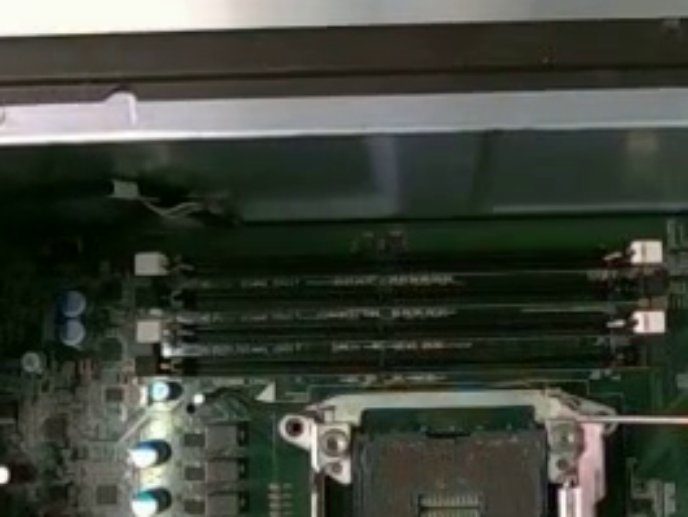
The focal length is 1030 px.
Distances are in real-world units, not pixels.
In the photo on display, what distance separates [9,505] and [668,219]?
22.3cm

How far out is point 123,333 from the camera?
0.33 meters

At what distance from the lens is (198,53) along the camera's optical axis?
0.581ft

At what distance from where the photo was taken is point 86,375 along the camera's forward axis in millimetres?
325

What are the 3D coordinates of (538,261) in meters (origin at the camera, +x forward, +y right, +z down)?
(0.315, 0.060, 0.001)

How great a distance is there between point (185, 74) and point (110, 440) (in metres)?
0.17

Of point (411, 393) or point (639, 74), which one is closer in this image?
point (639, 74)

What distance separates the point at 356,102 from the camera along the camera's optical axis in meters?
0.17

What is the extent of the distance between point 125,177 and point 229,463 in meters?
0.09

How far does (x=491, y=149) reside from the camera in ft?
0.77

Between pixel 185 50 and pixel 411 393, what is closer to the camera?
pixel 185 50

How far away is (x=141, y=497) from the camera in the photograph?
1.017ft

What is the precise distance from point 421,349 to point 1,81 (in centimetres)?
16.9

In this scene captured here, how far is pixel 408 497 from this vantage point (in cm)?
30.9

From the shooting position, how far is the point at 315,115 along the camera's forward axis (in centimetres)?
17.4

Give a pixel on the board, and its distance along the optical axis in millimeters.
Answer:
(50, 432), 323 millimeters

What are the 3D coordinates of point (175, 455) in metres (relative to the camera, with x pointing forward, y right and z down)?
(0.318, -0.052, 0.061)

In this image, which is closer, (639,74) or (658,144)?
(639,74)
